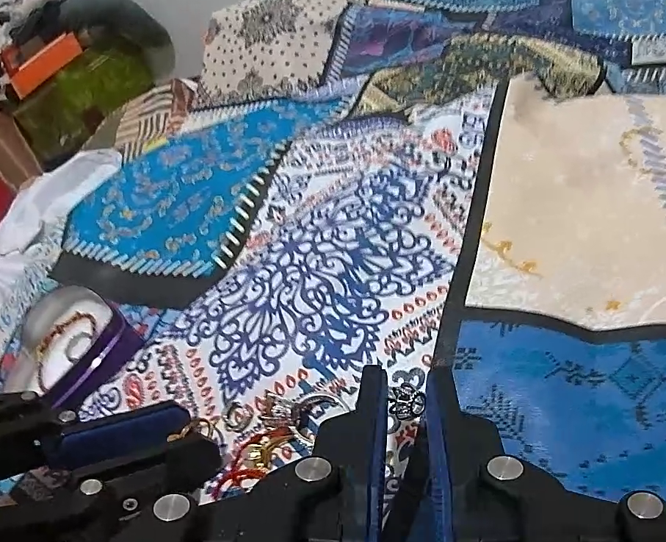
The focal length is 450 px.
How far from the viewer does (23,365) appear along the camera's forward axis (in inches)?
9.75

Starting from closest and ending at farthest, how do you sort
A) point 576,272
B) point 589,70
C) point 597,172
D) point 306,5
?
point 576,272
point 597,172
point 589,70
point 306,5

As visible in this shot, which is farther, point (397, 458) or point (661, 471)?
point (397, 458)

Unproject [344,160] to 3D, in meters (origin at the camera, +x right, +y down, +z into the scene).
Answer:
(0.007, -0.076, 0.308)

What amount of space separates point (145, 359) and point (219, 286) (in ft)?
0.164

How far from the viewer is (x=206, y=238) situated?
12.33 inches

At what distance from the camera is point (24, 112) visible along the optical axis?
1401 millimetres

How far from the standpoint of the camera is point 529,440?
119 mm

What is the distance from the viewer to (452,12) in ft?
1.927

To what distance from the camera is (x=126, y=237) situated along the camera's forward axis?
34.7 centimetres

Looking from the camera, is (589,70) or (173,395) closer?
(173,395)

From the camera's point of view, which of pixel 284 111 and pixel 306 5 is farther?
pixel 306 5

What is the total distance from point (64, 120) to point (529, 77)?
1661 millimetres

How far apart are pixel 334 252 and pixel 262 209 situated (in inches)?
5.13

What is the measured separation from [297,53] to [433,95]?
28.2 cm

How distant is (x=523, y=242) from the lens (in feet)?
0.612

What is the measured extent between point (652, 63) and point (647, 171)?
0.299 metres

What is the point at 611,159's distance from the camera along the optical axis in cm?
22.2

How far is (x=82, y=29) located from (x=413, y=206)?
1.681 metres

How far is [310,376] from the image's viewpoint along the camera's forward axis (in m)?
0.163

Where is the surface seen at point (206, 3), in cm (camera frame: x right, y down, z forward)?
(-50.4, -98.4, 144.2)

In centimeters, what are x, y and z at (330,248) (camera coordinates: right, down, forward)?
(-0.1, -1.0, 19.8)

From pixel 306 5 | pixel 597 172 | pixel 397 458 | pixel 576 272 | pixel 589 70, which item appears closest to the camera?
pixel 397 458
